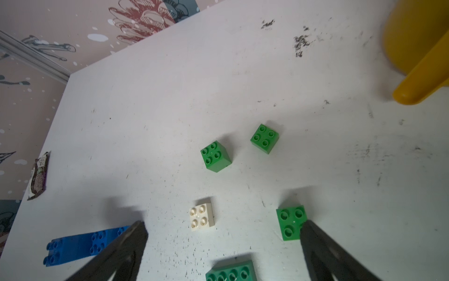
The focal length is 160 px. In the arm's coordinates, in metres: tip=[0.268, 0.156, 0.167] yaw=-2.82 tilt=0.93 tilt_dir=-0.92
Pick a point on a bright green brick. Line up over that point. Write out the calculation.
Bright green brick: at (292, 217)
Going straight down, the gripper lands at: (266, 218)
Offset right in the image ≈ 0.036 m
Offset up in the image ≈ 0.004 m
Image right, in the arm's axes = (cos(yaw), sin(yaw)) = (cos(-2.82), sin(-2.82)) = (-0.949, -0.316)
Image up, in the arm's axes = (-sin(yaw), cos(yaw)) = (0.316, -0.949)
Move = offset right × image right + offset up × image up = 0.036 × (-0.949, -0.316) + 0.004 × (0.316, -0.949) = (-0.033, -0.015) m
Goal = tip + move = (0.268, 0.156) + (-0.033, -0.015) = (0.235, 0.141) m
Distance to move = √((-0.033)² + (-0.015)²) = 0.036 m
Lined up to begin with (within 0.02 m)? 0.036 ≥ 0.02, so no
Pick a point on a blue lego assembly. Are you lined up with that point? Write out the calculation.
Blue lego assembly: at (67, 249)
Going straight down, the gripper lands at: (266, 218)
Offset right in the image ≈ -0.269 m
Offset up in the image ≈ -0.041 m
Image right, in the arm's axes = (cos(yaw), sin(yaw)) = (cos(-2.82), sin(-2.82)) = (-0.949, -0.316)
Image up, in the arm's axes = (-sin(yaw), cos(yaw)) = (0.316, -0.949)
Move = offset right × image right + offset up × image up = -0.269 × (-0.949, -0.316) + (-0.041) × (0.316, -0.949) = (0.242, 0.124) m
Goal = tip + move = (0.268, 0.156) + (0.242, 0.124) = (0.510, 0.280) m
Distance to move = √(0.242² + 0.124²) = 0.272 m
Lined up (within 0.02 m)? 0.272 ≥ 0.02, so no
